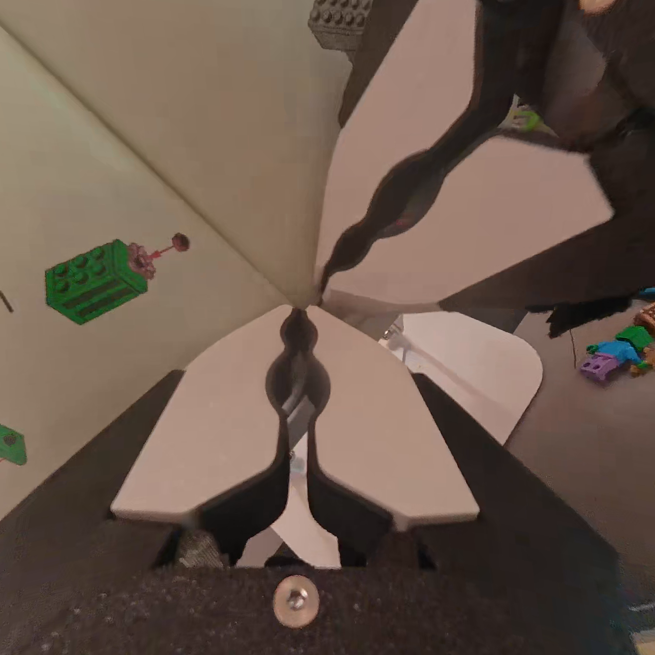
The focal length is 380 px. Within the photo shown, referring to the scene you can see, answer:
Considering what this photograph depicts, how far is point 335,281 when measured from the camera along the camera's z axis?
0.419ft

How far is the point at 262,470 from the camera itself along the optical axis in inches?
2.70

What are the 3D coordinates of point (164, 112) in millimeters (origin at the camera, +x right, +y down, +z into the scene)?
(-45, -59, 103)

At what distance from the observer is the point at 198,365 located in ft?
0.309

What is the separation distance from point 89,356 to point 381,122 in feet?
0.338

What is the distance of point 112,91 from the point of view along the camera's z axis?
97 millimetres

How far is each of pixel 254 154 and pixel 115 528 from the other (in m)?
0.106

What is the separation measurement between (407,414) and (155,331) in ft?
0.255

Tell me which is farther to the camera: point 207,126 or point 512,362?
point 512,362

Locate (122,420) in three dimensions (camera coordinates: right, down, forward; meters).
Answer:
(-0.043, 0.019, 0.077)

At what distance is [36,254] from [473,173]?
0.108 m

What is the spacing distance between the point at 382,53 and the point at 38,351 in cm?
11.8

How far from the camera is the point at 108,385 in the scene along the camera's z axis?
11.1cm

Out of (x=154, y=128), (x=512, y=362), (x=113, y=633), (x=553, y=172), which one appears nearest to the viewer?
(x=113, y=633)

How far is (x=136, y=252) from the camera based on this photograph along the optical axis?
0.349 ft

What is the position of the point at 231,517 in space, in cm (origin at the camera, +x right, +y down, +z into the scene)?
(-1.7, 3.3, 6.5)

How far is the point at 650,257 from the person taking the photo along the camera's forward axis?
7.1 cm

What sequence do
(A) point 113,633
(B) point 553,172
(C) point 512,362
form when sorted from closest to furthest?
(A) point 113,633
(B) point 553,172
(C) point 512,362

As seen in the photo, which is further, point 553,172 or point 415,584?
point 553,172

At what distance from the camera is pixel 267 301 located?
13.2 cm

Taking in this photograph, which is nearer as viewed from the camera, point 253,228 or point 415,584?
point 415,584

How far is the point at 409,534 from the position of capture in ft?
0.202

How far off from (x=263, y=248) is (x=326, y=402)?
0.211 feet
